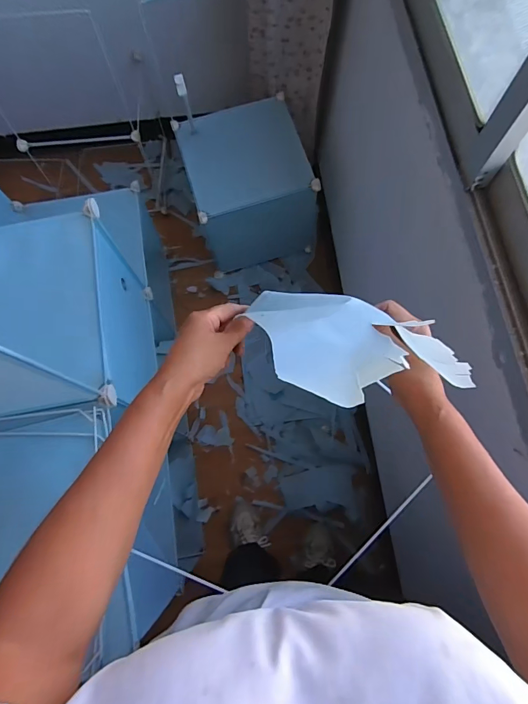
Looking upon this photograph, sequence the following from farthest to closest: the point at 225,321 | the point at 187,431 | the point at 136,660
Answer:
the point at 187,431 → the point at 225,321 → the point at 136,660

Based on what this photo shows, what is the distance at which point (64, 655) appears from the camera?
25.7 cm

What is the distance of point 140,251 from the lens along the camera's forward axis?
44.77 inches

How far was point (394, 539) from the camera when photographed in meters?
1.163

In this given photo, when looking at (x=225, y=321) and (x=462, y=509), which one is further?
(x=225, y=321)

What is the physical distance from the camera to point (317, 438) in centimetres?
126.2

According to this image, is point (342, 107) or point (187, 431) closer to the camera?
point (342, 107)

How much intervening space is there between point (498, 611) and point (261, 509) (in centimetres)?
102.7

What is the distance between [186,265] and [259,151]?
0.488 m

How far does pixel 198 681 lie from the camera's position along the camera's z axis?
20.8 cm

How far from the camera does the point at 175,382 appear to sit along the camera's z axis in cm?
35.1

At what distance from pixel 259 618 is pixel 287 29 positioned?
1.341 metres

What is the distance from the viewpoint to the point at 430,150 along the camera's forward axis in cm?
66.5

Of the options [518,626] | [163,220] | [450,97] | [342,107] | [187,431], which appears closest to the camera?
[518,626]

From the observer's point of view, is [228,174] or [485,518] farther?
[228,174]

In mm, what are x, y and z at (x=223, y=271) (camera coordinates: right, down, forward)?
(-143, -289, 1424)

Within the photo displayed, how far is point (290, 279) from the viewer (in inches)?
59.37

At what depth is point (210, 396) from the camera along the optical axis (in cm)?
138.1

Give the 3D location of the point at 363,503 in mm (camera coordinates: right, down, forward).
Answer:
(312, 474, 1249)

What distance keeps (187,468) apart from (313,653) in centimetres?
114.4

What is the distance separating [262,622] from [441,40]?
0.786 m

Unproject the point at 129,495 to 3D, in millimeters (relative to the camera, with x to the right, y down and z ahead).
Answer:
(-108, 115, 321)

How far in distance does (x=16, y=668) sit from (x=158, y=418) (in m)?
0.178
